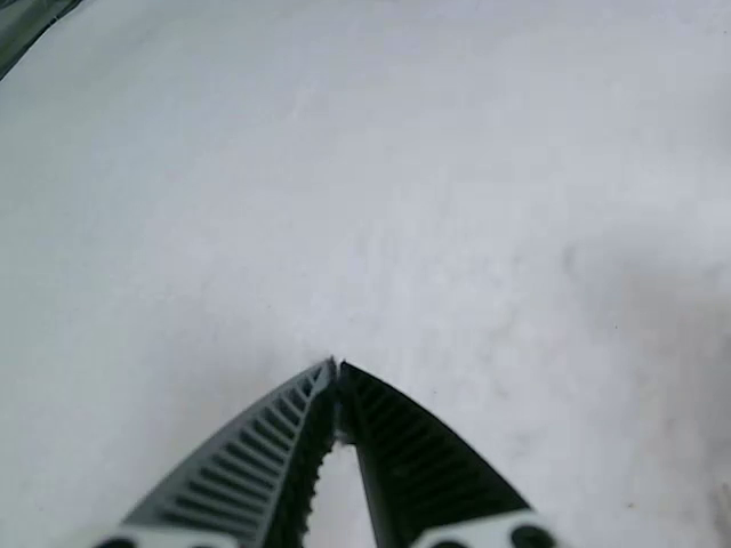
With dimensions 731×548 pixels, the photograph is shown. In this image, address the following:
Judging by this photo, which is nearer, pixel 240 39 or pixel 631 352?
pixel 631 352

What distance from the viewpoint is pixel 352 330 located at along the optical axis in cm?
20.3

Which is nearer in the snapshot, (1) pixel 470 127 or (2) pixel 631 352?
(2) pixel 631 352

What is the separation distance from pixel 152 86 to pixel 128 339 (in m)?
0.155

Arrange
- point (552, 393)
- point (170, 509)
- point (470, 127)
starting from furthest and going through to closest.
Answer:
point (470, 127), point (552, 393), point (170, 509)

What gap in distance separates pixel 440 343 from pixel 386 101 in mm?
128

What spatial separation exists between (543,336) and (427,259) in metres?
0.053

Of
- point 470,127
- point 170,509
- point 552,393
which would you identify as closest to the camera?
point 170,509

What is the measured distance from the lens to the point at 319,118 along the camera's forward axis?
26.0cm

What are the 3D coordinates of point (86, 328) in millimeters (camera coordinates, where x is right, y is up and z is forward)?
(-115, -26, 225)

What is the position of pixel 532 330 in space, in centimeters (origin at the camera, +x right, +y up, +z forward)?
(6.6, -2.3, 19.0)

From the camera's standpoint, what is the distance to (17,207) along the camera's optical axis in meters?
0.269

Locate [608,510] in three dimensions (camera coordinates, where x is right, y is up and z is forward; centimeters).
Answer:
(7.8, -7.5, 16.0)

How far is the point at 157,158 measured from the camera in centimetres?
26.8

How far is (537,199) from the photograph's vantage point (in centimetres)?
21.6

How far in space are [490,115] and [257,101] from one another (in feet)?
0.393

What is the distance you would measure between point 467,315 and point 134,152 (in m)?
0.192

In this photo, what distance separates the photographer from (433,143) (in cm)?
24.0

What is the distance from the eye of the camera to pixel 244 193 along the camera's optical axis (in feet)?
0.806

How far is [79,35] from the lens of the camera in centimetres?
33.9

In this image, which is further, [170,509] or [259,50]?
[259,50]

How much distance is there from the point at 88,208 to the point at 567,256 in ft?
0.732

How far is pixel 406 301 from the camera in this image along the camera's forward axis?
20.4 centimetres
